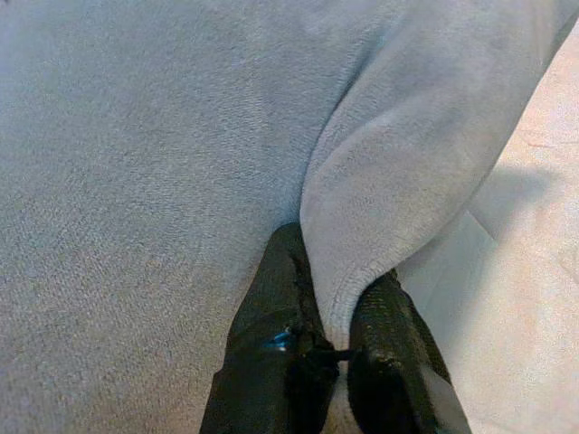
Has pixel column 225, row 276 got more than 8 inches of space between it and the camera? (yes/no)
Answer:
no
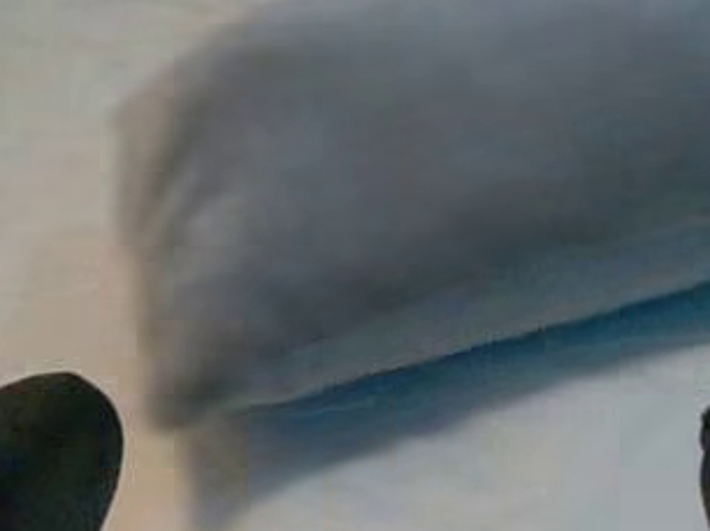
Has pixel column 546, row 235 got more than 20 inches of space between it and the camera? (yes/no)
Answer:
no
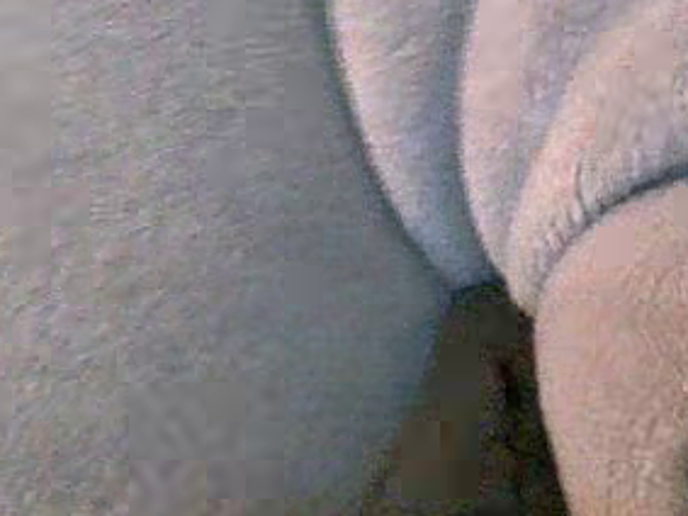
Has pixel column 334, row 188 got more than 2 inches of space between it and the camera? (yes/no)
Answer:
yes
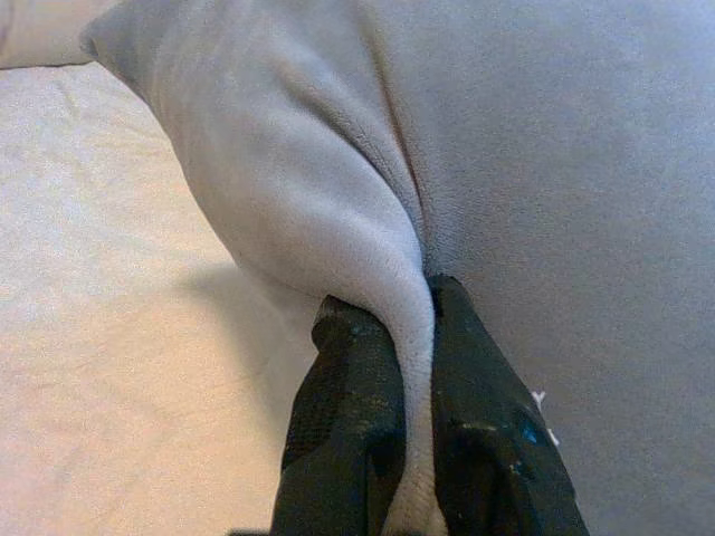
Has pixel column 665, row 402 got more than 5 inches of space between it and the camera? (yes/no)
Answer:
no
